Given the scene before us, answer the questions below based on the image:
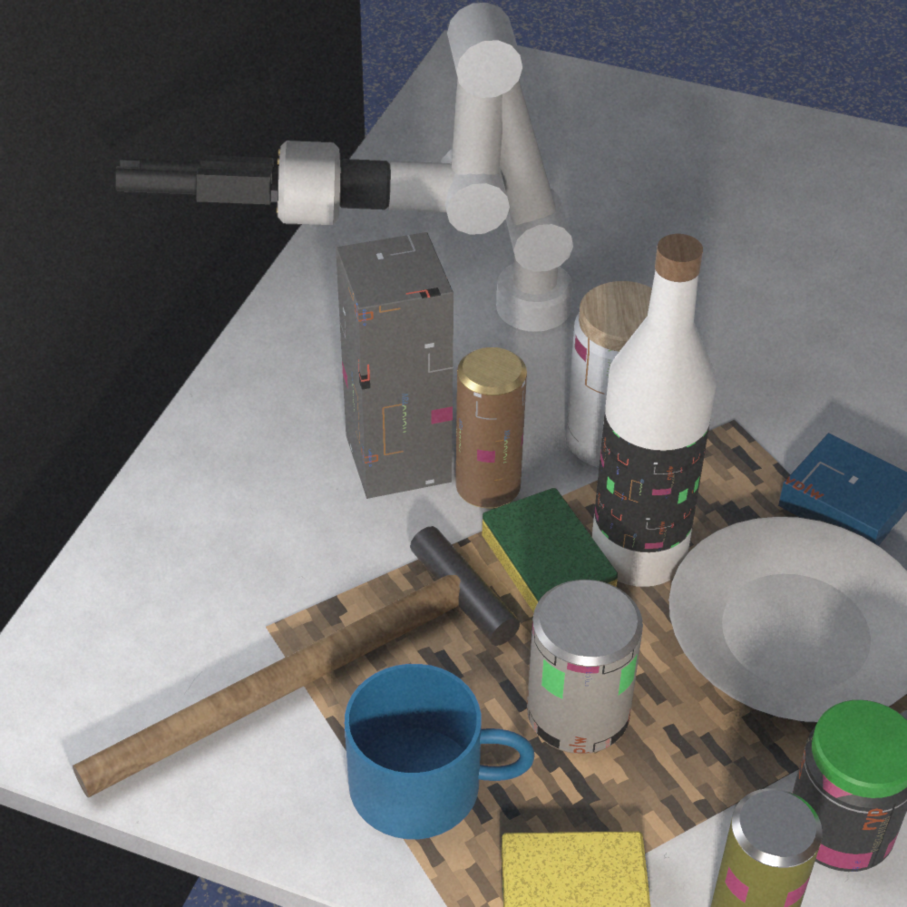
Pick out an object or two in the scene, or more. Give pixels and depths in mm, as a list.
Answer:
- can (490, 426): 1244 mm
- mug (420, 739): 1152 mm

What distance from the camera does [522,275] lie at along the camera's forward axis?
56.69 inches

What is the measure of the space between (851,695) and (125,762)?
0.516 meters

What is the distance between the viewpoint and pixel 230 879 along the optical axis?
43.14 inches

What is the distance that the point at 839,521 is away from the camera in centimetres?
128.2

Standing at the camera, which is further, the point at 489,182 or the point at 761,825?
the point at 489,182

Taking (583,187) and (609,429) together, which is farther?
(583,187)

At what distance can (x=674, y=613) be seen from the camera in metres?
1.209

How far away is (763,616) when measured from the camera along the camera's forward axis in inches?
48.52

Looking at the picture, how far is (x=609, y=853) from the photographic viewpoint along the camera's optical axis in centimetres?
106.3

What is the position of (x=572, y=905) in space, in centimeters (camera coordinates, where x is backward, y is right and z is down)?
(-103.7, 7.6, 28.8)

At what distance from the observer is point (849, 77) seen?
3.482m

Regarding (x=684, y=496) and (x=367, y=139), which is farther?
(x=367, y=139)

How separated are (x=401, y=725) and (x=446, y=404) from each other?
260 mm

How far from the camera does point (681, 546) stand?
48.87 inches

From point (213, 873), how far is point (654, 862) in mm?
297

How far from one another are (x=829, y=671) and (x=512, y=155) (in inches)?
19.16

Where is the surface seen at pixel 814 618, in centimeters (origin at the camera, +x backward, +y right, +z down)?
(-123.2, 27.3, 12.5)
